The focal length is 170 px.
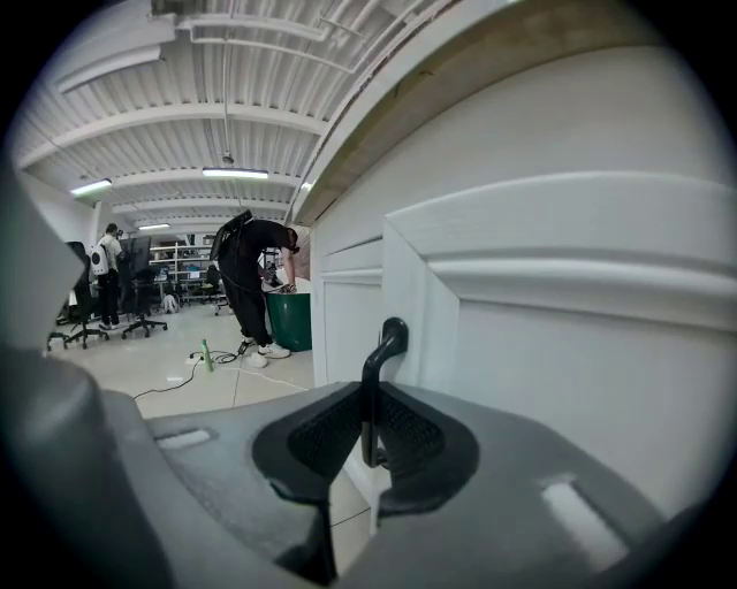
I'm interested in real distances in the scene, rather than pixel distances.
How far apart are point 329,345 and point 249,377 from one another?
1.050 meters

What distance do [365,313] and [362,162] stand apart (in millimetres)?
181

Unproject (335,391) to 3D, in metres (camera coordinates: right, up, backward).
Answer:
(-0.019, -0.055, -0.090)

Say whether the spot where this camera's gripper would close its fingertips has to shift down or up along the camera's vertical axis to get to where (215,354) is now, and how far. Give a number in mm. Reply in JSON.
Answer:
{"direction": "down", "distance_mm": 453}

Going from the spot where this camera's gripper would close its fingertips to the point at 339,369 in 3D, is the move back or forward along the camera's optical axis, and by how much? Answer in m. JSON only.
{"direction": "forward", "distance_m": 0.183}

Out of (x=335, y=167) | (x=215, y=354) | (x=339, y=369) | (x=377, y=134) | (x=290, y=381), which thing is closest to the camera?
(x=377, y=134)

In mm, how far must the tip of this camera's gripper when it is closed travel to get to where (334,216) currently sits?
259

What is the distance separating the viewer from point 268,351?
1.250 meters

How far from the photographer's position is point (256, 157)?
2.333 meters

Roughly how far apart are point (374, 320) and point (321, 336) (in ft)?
0.692

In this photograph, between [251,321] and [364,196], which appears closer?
[364,196]

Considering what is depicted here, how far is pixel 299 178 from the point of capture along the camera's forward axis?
3127mm

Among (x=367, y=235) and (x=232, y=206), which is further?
(x=232, y=206)

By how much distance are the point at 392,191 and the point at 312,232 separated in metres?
0.294

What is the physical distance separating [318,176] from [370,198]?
102 mm

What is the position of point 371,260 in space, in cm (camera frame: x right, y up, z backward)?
(0.2, 3.8, -18.8)

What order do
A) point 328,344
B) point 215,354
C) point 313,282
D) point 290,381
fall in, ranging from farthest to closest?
point 215,354 > point 290,381 > point 313,282 > point 328,344

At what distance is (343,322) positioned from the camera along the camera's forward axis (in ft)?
0.863

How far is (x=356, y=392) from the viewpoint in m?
0.094

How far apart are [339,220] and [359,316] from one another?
0.516 ft

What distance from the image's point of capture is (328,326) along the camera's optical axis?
322 millimetres

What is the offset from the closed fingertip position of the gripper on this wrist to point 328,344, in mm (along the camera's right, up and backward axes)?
(-73, -44, -223)

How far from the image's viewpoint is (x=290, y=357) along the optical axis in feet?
4.381

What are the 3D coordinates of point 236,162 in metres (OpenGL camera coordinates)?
(-2.511, 2.511, -2.319)

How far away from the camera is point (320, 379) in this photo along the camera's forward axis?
39.6 centimetres

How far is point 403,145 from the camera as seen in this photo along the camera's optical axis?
0.128 metres
